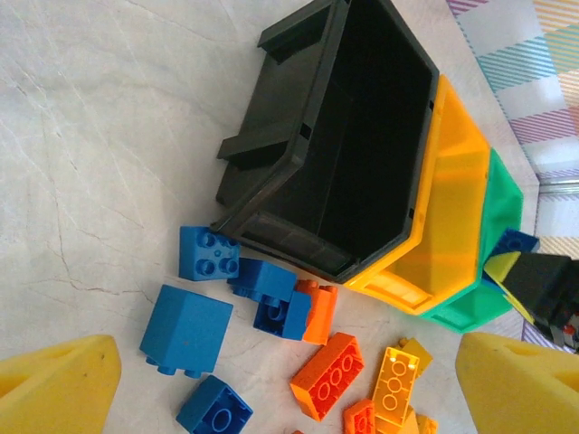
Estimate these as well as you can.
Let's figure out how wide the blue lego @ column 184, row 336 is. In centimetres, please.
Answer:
I'd put it at 4.2 centimetres.
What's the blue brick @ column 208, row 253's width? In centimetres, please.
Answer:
About 3.5 centimetres.
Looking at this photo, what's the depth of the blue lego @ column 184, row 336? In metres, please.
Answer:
Somewhere near 0.184 metres.
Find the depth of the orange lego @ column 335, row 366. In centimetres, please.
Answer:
Around 28.7 centimetres.
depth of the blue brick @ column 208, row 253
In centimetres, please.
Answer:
Its depth is about 20.9 centimetres.
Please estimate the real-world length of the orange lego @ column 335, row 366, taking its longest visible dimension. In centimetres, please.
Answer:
I'd guess 6.8 centimetres.
